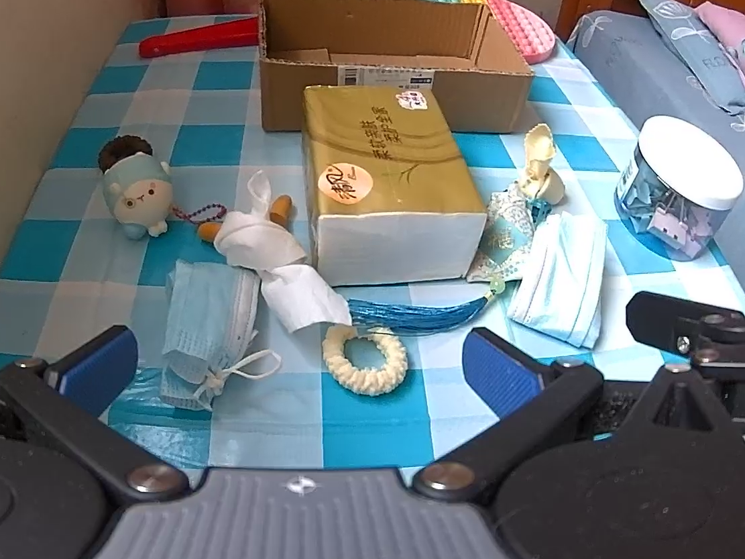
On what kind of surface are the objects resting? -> A table with a blue-and-white checked cloth
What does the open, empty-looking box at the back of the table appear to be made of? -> It appears to be made of brown cardboard.
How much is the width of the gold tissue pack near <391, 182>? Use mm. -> Maybe 96 millimeters.
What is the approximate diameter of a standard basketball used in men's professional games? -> A standard men's basketball is approximately 24 centimetres in diameter.
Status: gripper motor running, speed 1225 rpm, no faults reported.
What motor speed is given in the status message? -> The status message gives a motor speed of 1225 rpm.
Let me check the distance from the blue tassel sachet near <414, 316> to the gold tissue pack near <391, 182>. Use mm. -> Estimated: 78 millimeters.
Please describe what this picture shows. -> The picture shows a gripper in front of a table holding a gold pack of tissues, folded face masks, a cream scrunchie, a small plush figure, a blue tassel, a clear jar with a white lid and a cardboard box.
